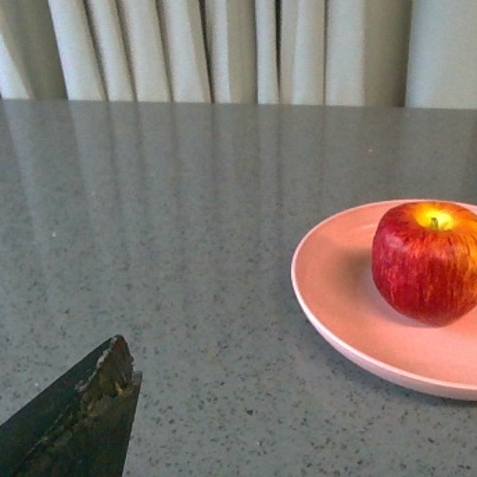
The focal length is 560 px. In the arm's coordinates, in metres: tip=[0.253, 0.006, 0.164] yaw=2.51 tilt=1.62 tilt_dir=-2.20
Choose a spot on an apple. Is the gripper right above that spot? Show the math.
Apple: pixel (433, 264)
Where the gripper would land: below the image
Error right in the image ≈ 0.065 m
Error up in the image ≈ 0.176 m
Image right, in the arm's axes = (cos(yaw), sin(yaw)) = (cos(2.51), sin(2.51)) = (-0.807, 0.590)
Image up, in the arm's axes = (-sin(yaw), cos(yaw)) = (-0.590, -0.807)
Move = error right * image right + error up * image up = 0.065 * (-0.807, 0.590) + 0.176 * (-0.590, -0.807) = (-0.156, -0.104) m
New position = tip + move = (0.253, 0.006) + (-0.156, -0.104) = (0.097, -0.098) m
Length of the move = sqrt((-0.156)^2 + (-0.104)^2) = 0.187 m
Lined up (within 0.02 m)? 0.187 >= 0.02, so no
